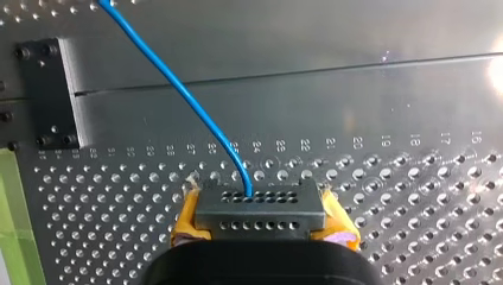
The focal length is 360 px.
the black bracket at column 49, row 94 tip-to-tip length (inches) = 4
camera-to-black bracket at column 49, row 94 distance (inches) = 13
